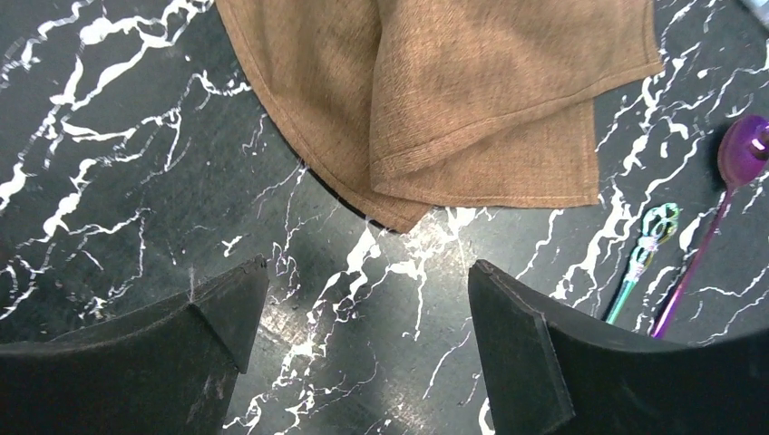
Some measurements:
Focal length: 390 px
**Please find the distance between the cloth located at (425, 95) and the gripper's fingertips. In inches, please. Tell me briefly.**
About 3.2 in.

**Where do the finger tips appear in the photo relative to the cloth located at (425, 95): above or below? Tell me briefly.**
The finger tips appear below the cloth located at (425, 95) in the photo.

